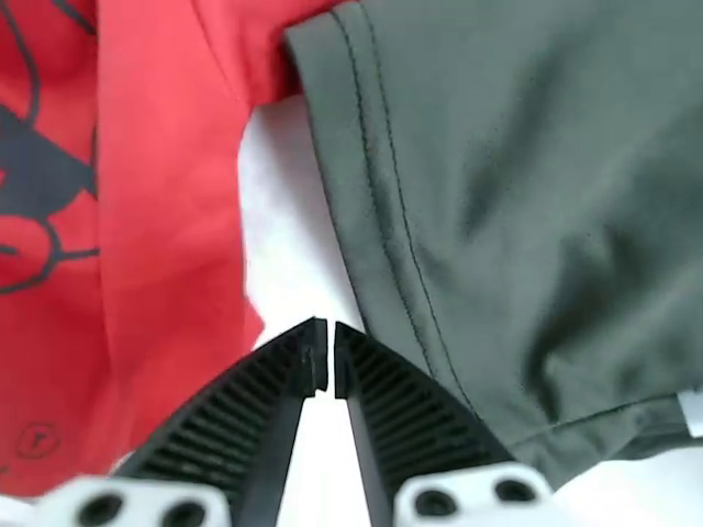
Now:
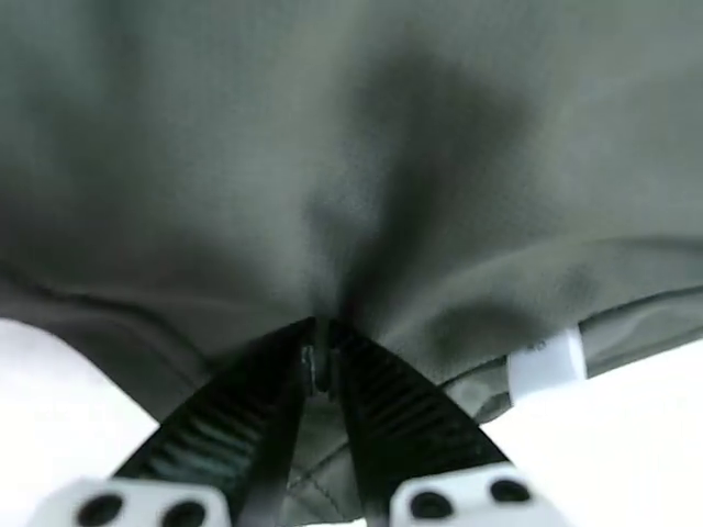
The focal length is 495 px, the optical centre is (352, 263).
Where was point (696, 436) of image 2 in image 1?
out of view
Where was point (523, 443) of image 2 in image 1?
[637, 505]
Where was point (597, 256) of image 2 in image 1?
out of view
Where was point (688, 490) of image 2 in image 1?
out of view
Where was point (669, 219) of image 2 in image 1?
out of view
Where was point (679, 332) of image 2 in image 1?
out of view
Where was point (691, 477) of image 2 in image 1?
out of view
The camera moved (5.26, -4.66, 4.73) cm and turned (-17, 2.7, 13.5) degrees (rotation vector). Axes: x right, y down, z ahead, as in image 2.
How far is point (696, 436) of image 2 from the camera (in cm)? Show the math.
In image 1: out of view, so can't triangulate
Depth by eye ~ 15.1 cm
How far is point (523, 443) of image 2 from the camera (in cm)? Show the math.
In image 1: (637, 505)
Lens distortion: small
With the camera's turn undone = (637, 505) rotated by (17, -2.7, -13.5) degrees = (615, 278)
Parallax in y = 278 - 443 = -165 px
Pixels from centre = 278 - 263 = 15 px
Depth = (focal length * move down - pixels from centre * move ahead) / parallax = (495 * (-4.66) - 15 * 4.73) / (-165) = (-2306.7 - 70.95) / (-165) = -2377.65 / (-165) = 14.4 cm
